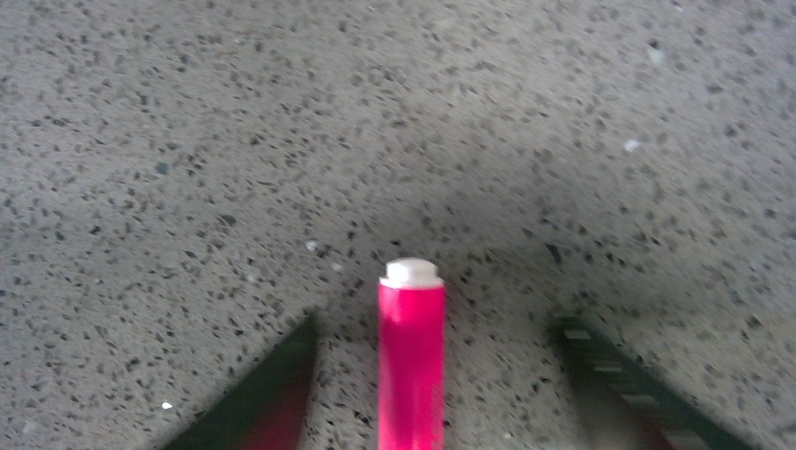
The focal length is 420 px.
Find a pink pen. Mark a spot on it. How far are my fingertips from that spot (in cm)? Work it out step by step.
Where the fingertips would meet: pixel (434, 324), depth ≈ 10.0 cm
Pink pen: pixel (410, 286), depth ≈ 10.2 cm
Ahead = object depth - fingertip depth = 10.2 - 10.0 = 0.2 cm
Right of the fingertips ≈ -0.6 cm
Down from the fingertips ≈ -0.9 cm
Distance = sqrt(ahead^2 + right^2 + down^2) = sqrt(0.2^2 + (-0.6)^2 + (-0.9)^2) = 1.1 cm
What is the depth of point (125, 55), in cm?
11.9
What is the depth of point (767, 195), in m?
0.096
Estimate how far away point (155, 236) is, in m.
0.116
